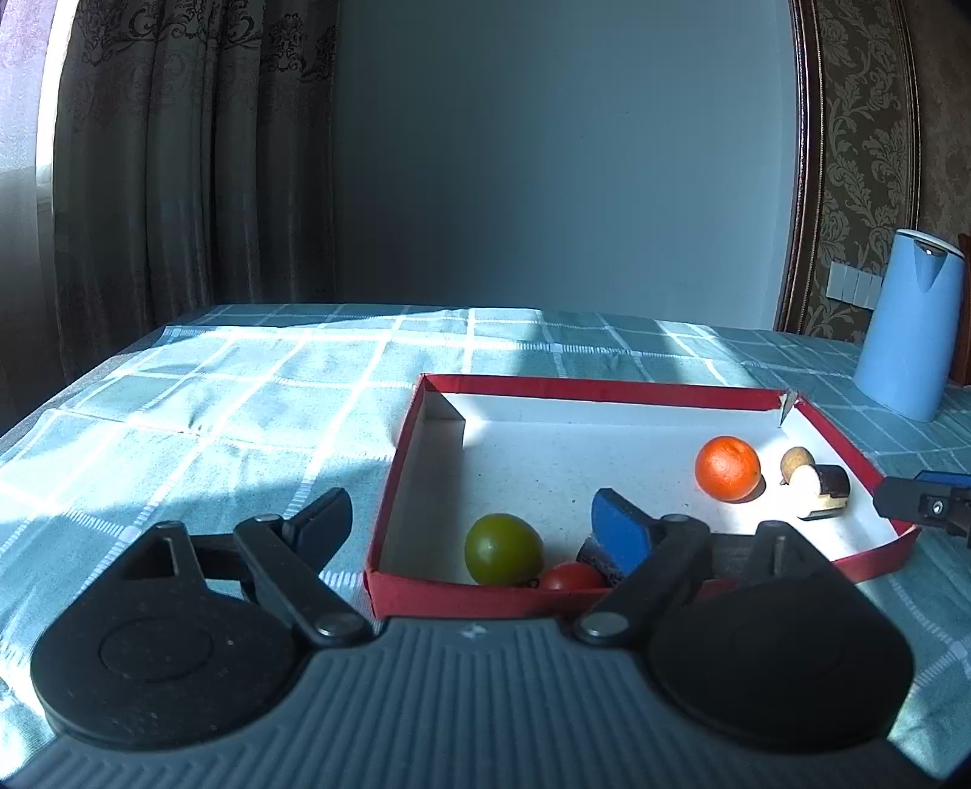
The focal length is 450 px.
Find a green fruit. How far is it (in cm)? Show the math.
Pixel: (502, 548)
Edges: (463, 550), (543, 550)
Size in pixels = 543 − 463 = 80 px
Physical size ≈ 3.4 cm
Depth = focal length × physical size / size in pixels = 450 × 3.4 / 80 = 19.1 cm
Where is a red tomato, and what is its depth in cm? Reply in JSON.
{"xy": [571, 577], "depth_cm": 17.0}
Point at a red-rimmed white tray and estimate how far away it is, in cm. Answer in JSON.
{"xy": [595, 389], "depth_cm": 32.9}
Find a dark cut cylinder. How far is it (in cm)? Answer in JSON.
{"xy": [823, 489], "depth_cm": 21.0}
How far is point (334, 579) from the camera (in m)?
0.189
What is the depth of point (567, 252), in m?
1.101
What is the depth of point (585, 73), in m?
0.904
